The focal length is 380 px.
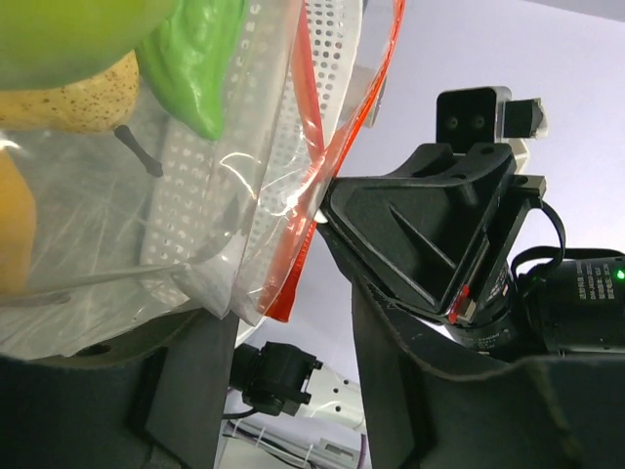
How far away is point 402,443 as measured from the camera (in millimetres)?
67

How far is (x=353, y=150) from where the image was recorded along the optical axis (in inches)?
31.17

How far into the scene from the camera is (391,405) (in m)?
0.073

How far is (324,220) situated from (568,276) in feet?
0.566

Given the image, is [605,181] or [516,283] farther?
[605,181]

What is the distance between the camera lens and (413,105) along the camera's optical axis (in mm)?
770

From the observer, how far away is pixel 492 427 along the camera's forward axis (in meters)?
0.040

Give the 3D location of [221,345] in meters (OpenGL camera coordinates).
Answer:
(-0.027, -0.032, -0.114)

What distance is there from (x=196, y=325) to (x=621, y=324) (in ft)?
0.766

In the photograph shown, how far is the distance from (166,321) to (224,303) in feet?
0.075

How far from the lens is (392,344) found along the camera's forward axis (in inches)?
3.22

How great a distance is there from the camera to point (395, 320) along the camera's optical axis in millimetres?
97

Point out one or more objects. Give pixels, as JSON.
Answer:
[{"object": "bag", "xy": [146, 225]}, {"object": "zipper", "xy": [286, 288]}]

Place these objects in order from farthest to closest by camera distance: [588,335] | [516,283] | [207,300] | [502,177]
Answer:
[516,283] → [588,335] → [502,177] → [207,300]

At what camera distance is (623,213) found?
704mm

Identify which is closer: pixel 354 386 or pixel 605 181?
pixel 354 386

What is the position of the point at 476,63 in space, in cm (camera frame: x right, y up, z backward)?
(32.7, 34.4, -75.0)

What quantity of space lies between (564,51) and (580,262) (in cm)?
68.9
